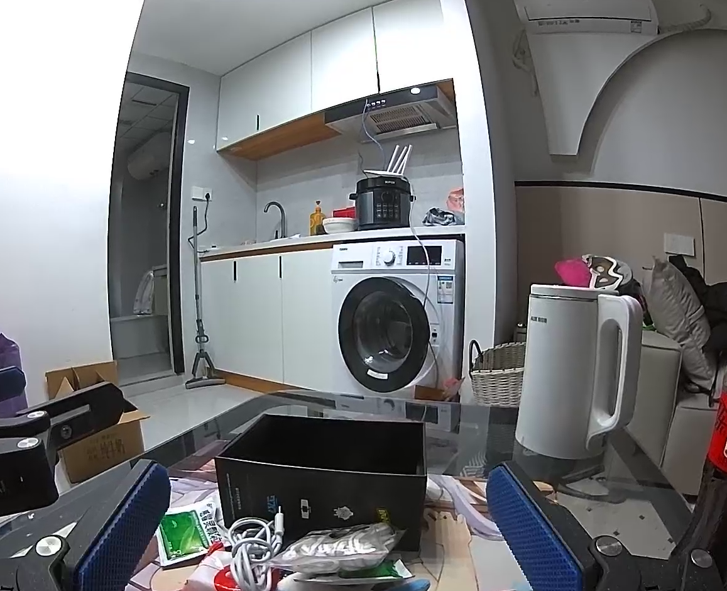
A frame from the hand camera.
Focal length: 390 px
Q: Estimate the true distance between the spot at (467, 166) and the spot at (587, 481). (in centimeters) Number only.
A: 134.2
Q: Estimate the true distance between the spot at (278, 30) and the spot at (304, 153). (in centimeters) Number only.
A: 94.5
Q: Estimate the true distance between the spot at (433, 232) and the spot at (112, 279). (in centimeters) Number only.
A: 191.5
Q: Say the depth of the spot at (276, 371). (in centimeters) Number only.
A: 213.9
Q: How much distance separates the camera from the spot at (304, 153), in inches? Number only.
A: 103.2
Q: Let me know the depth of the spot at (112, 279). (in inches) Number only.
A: 81.2
